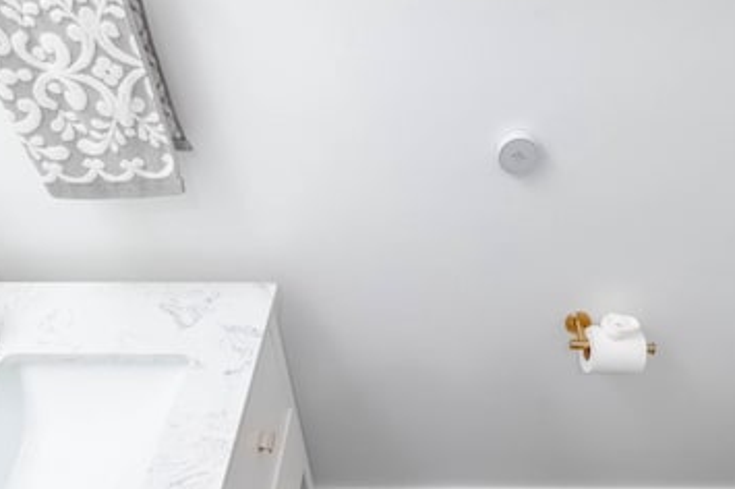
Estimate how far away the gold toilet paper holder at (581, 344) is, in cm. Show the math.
Edges: (565, 316), (654, 355)
Actual size ~ 18.9 cm
Apparent size = sqrt((654 - 565)**2 + (355 - 316)**2) = 97 px
Focal length ~ 650 px
Depth = focal length * actual size / apparent size = 650 * 18.9 / 97 = 126.6 cm
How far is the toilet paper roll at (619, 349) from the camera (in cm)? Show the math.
Edges: (580, 358), (648, 358)
Actual size ~ 12.7 cm
Apparent size = 648 - 580 = 68 px
Depth = focal length * actual size / apparent size = 650 * 12.7 / 68 = 121.4 cm
